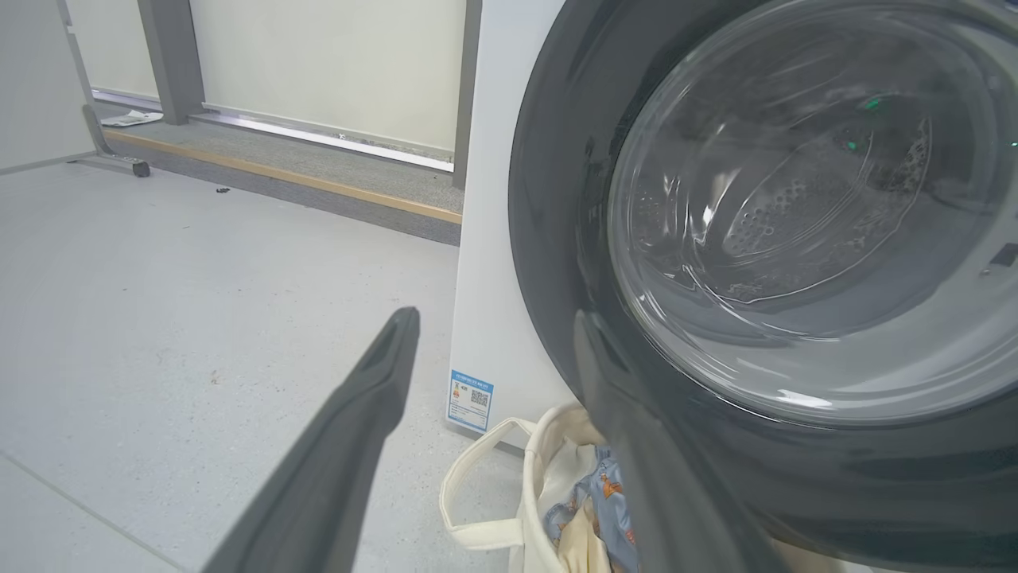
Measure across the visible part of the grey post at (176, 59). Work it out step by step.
Actual span ≈ 15.6 cm
Opposite edges: (151, 64), (198, 55)
Span in the image = sqrt((198 - 151)^2 + (64 - 55)^2) = 48 px
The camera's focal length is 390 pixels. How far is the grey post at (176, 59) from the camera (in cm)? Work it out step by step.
Depth = focal length * actual span / span in the image = 390 * 15.6 / 48 = 126.8 cm
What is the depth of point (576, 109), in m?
0.323
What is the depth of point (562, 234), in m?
0.377
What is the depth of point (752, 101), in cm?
31.7
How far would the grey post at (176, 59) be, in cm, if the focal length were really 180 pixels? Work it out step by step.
Depth = focal length * actual span / span in the image = 180 * 15.6 / 48 = 58.5 cm
